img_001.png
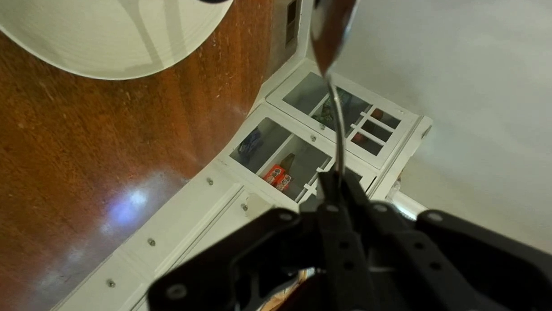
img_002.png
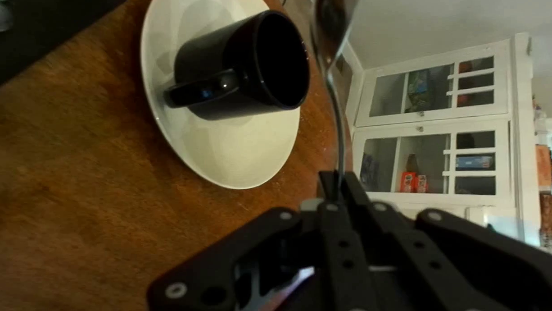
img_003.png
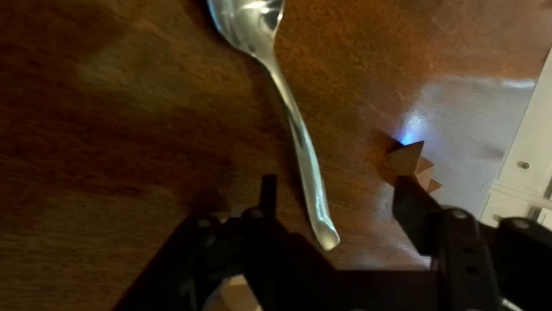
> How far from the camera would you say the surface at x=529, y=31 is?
~0.34 meters
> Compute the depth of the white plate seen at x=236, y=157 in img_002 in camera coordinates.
~0.35 meters
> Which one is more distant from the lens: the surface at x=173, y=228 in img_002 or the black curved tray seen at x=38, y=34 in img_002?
the surface at x=173, y=228 in img_002
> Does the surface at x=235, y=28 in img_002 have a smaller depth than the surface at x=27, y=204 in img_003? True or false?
false
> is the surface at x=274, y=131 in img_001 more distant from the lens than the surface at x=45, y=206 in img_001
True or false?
true
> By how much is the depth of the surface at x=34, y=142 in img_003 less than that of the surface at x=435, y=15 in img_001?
1.53 meters
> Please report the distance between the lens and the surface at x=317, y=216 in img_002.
~0.12 meters
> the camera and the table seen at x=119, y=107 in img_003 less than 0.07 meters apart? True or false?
false
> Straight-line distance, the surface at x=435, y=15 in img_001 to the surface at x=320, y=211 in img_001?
~1.86 meters
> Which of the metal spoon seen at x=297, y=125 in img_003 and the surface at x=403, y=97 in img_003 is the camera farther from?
the surface at x=403, y=97 in img_003
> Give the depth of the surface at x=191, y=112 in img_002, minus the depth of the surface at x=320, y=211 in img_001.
0.19 meters
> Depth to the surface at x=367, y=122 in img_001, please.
~2.17 meters
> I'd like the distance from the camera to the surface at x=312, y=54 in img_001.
~2.40 meters
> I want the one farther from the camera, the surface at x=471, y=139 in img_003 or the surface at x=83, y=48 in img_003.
the surface at x=471, y=139 in img_003
